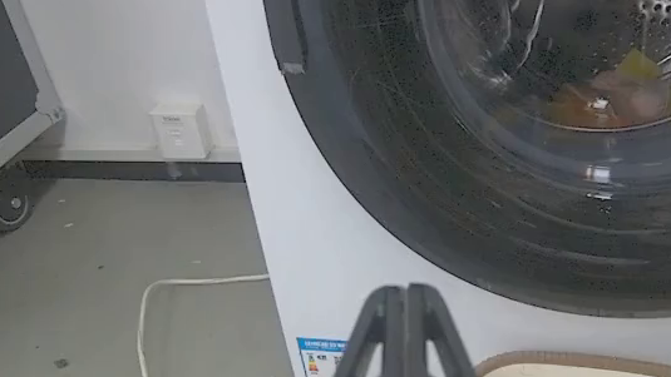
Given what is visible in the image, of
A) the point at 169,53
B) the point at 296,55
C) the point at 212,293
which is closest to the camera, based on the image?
the point at 296,55

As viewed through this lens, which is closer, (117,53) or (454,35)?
(454,35)

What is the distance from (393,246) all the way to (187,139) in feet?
2.51

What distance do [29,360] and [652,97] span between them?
86.8 centimetres

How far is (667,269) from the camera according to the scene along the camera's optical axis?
438 mm

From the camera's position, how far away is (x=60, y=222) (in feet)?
4.03

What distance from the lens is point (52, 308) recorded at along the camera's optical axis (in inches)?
39.14

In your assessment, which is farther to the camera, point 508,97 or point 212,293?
point 212,293

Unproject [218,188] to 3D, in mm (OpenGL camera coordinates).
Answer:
(-223, -4, -1246)

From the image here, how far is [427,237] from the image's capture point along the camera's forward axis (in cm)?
48.6

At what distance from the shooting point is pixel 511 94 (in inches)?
18.78

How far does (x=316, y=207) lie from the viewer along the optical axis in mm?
540

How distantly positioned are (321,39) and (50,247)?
2.952 feet

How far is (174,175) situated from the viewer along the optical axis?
1.30 metres

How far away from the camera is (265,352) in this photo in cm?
82.9

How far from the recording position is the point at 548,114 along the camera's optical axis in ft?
1.57

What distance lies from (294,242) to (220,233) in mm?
563

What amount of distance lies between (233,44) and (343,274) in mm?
224

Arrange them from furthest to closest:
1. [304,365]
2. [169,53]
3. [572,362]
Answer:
1. [169,53]
2. [304,365]
3. [572,362]

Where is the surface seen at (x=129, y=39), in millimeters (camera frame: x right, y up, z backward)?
(-357, 258, -1168)

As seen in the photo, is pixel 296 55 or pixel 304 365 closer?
pixel 296 55

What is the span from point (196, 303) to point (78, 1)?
581 millimetres

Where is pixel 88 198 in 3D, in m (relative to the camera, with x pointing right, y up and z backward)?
(-0.486, -0.025, -1.292)
